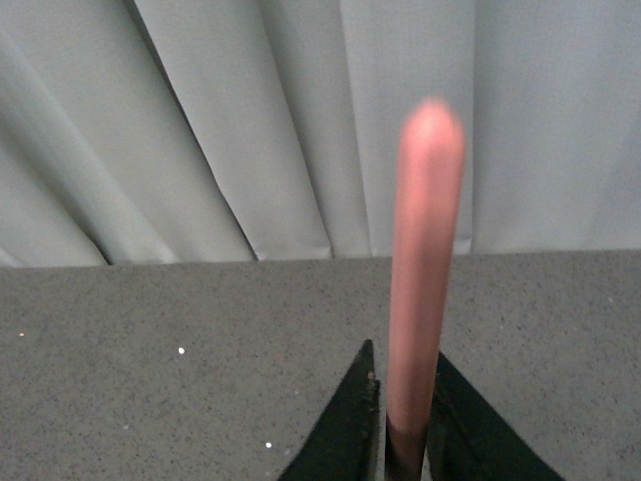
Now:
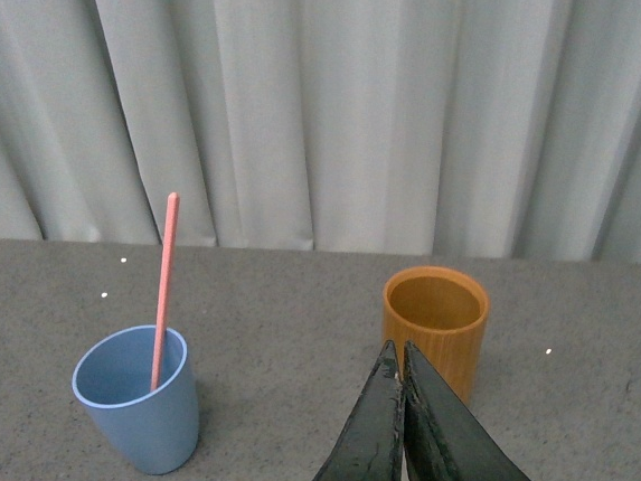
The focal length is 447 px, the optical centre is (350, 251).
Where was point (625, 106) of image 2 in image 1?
out of view
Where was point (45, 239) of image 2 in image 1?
[108, 264]
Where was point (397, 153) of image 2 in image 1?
out of view
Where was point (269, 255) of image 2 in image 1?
hidden
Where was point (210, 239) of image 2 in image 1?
[323, 250]
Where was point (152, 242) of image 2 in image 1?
[245, 258]
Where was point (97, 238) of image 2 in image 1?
[172, 259]
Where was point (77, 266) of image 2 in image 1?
[159, 310]
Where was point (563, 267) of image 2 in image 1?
out of view
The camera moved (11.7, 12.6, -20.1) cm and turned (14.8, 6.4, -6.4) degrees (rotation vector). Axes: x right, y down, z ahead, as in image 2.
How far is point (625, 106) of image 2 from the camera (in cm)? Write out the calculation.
Match in image 1: out of view, so can't triangulate
Depth ≈ 50.8 cm
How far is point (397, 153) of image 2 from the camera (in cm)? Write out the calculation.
Match in image 1: out of view, so can't triangulate
Depth ≈ 54.6 cm
